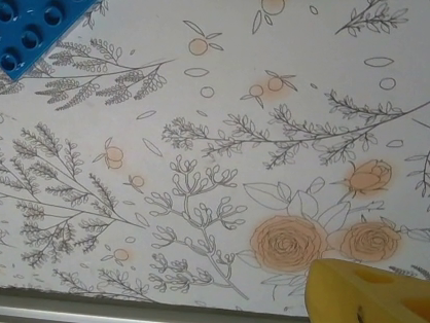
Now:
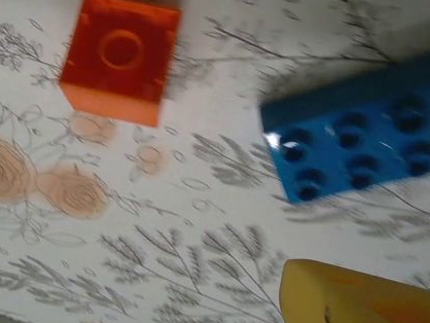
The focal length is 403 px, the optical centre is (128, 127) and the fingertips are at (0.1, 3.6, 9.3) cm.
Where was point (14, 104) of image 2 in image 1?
out of view
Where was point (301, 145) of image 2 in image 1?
out of view
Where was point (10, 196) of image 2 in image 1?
out of view
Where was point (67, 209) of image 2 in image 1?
out of view
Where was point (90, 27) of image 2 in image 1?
out of view
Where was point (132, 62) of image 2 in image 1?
out of view
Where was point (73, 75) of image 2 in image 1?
out of view
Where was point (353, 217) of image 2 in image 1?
[93, 91]
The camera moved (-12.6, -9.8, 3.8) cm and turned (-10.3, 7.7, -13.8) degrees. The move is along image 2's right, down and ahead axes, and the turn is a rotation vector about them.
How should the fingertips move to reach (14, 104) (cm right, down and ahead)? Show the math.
In image 1: out of view, so can't triangulate
Estimated depth ≈ 16.4 cm
Right of the camera = (x − centre x) × depth / focal length = (14 − 128) × 16.4 / 403 = -4.6 cm
Down from the camera = (y − centre y) × depth / focal length = (104 − 127) × 16.4 / 403 = -0.9 cm
Offset = (right, down, depth) − fingertips = (-4.6, -0.9, 16.4) − (0.1, 3.6, 9.3) = (-4.7, -4.5, 7.1) cm
Between the fingers? no
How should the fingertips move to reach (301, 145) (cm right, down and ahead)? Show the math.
In image 1: out of view, so can't triangulate
Estimated depth ≈ 12.4 cm
Right of the camera = (x − centre x) × depth / focal length = (301 − 128) × 12.4 / 403 = 5.3 cm
Down from the camera = (y − centre y) × depth / focal length = (145 − 127) × 12.4 / 403 = 0.6 cm
Offset = (right, down, depth) − fingertips = (5.3, 0.6, 12.4) − (0.1, 3.6, 9.3) = (5.2, -3.0, 3.1) cm
Between the fingers? no
